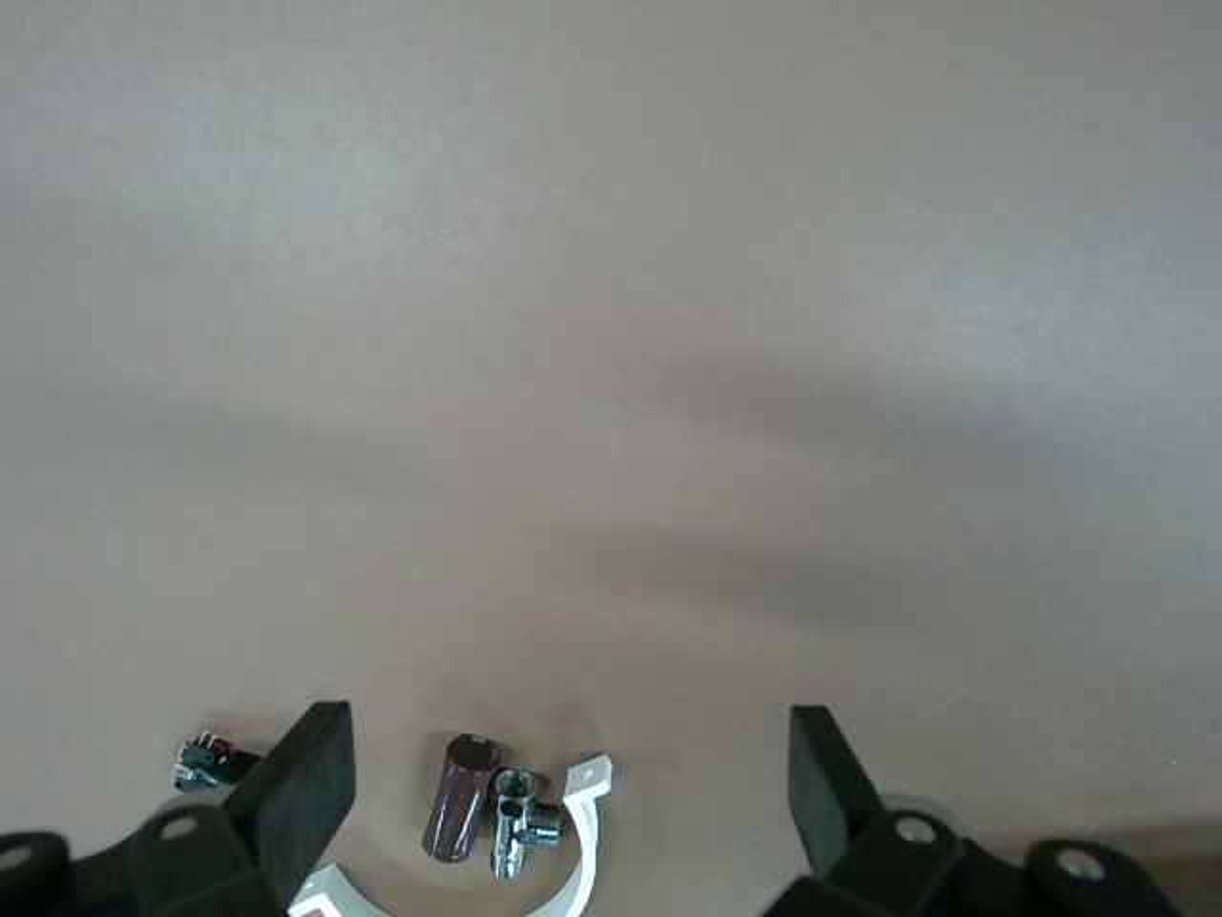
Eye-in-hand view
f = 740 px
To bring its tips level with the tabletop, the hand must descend 21.7 cm.
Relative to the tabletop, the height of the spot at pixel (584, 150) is 0.0 cm.
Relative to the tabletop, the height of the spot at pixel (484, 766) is 1.9 cm.
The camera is 36.2 cm above the tabletop.
